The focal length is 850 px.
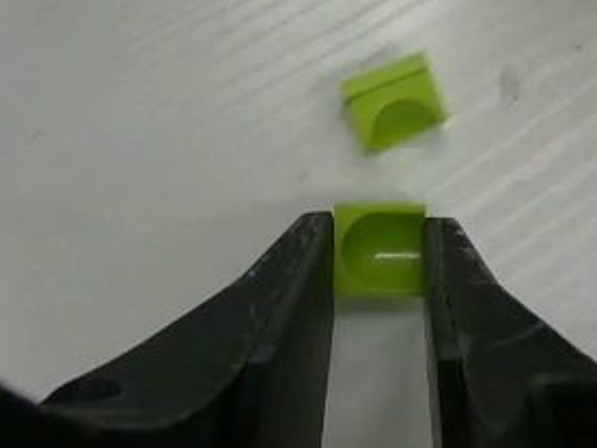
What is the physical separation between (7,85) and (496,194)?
3.75 inches

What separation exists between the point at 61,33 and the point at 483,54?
0.081 metres

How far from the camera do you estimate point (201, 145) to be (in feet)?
0.536

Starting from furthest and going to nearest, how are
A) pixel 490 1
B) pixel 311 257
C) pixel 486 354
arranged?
pixel 490 1
pixel 311 257
pixel 486 354

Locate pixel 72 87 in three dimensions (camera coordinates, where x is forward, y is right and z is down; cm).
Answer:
(16.6, -4.2, -2.6)

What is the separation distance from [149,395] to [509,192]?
97mm

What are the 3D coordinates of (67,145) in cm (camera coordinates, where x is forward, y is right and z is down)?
(16.6, -4.3, -1.5)

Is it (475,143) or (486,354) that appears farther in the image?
(475,143)

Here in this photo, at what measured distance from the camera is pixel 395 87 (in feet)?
0.479

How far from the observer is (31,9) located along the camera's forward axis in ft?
0.546

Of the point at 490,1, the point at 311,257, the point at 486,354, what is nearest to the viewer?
the point at 486,354

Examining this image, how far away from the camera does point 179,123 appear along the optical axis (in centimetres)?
16.4

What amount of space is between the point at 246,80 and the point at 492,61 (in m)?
0.047

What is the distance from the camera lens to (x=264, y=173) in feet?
0.532

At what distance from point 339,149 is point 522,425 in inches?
4.81

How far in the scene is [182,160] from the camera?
164mm

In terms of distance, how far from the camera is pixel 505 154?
157 mm

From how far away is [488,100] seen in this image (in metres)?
0.157

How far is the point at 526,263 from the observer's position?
157 mm

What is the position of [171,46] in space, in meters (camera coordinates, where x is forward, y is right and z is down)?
(0.164, -0.024, -0.034)

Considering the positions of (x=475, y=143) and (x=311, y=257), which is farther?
(x=475, y=143)
